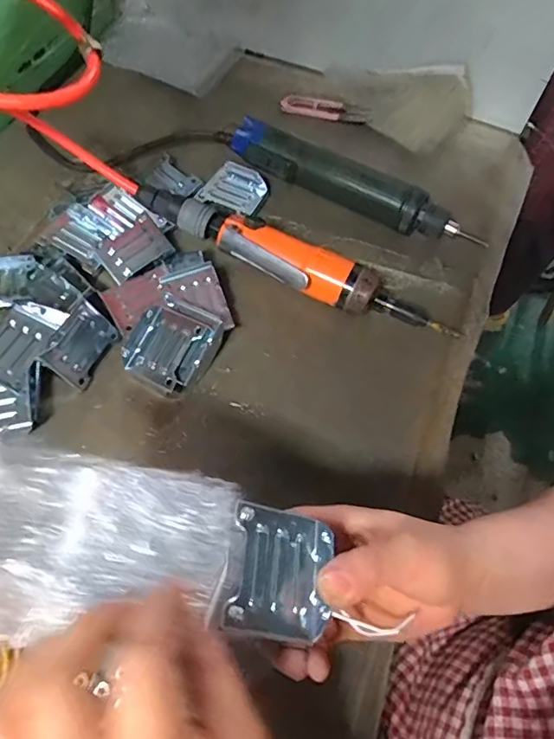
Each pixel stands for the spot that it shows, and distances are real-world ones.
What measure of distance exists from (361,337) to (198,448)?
6.33 inches

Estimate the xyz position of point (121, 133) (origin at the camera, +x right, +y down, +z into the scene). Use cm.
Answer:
(-16.0, -24.3, 53.1)

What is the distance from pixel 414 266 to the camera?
469mm

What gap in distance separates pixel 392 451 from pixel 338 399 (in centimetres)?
5.6

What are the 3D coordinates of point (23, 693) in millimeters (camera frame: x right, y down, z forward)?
(-79, 101, 160)

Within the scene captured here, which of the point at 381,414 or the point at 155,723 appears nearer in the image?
the point at 155,723

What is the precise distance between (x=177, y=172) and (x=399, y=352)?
0.277 metres

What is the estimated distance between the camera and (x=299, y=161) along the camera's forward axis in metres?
0.494

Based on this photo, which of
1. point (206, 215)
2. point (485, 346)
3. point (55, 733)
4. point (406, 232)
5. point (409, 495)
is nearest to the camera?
point (55, 733)

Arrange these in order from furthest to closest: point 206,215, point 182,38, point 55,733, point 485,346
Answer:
point 485,346 > point 182,38 > point 206,215 > point 55,733

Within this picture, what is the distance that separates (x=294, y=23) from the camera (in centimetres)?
56.9

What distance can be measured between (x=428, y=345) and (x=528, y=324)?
1.040 meters

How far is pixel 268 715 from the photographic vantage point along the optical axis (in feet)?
0.941

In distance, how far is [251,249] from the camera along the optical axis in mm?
426

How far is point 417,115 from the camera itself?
0.539m

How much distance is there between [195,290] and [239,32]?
371 mm

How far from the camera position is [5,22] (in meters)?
0.479

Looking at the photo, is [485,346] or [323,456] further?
[485,346]

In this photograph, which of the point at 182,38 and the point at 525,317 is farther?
the point at 525,317

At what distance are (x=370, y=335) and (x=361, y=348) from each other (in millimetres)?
14

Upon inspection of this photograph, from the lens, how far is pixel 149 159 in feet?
1.689

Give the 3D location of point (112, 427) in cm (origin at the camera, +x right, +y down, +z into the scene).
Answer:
(-12.4, 4.4, 38.9)

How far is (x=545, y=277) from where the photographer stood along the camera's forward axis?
1286mm
